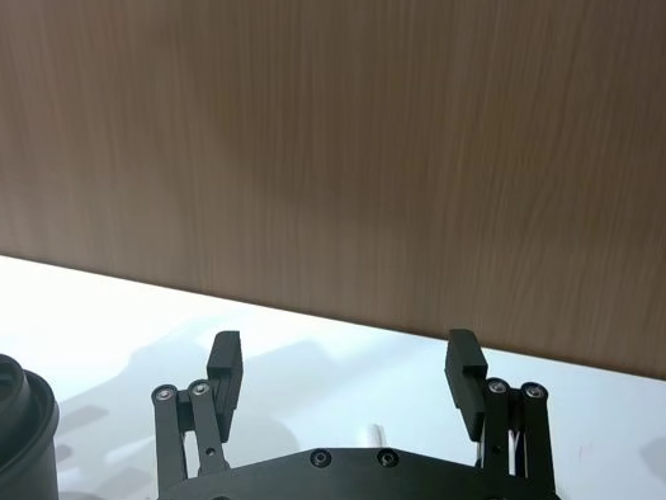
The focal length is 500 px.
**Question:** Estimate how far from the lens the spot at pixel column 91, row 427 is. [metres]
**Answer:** The depth is 0.341 m.

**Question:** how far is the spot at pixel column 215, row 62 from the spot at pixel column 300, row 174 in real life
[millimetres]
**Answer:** About 119 mm apart.

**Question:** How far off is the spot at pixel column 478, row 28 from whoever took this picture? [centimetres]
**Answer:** 34.9 cm, roughly.

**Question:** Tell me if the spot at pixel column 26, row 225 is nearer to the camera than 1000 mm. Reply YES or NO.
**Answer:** YES

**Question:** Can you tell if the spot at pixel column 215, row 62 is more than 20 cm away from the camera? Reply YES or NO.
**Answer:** YES

